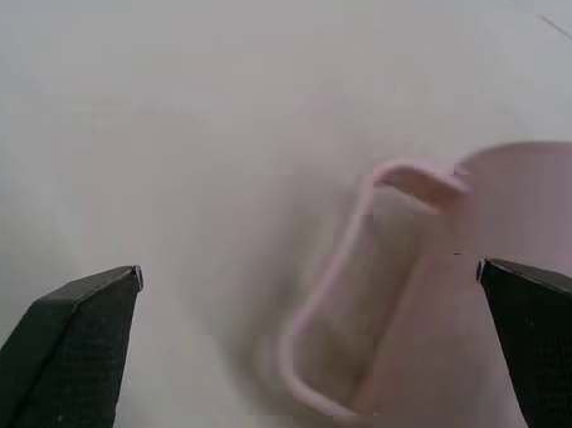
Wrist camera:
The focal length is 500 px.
Question: What depth would a depth sensor at the camera report for the spot at column 456, row 185? Roughly is fine. Reply in plain English.
Answer: About 146 millimeters.

Question: What's nearer the camera in this picture, the spot at column 539, row 293 or the spot at column 259, row 215? Reply in plain English.
Answer: The spot at column 539, row 293 is closer to the camera.

Question: Need the farther of the spot at column 54, row 406 and the spot at column 459, row 208 from the camera. Reply in plain English.
Answer: The spot at column 459, row 208, it's more distant.

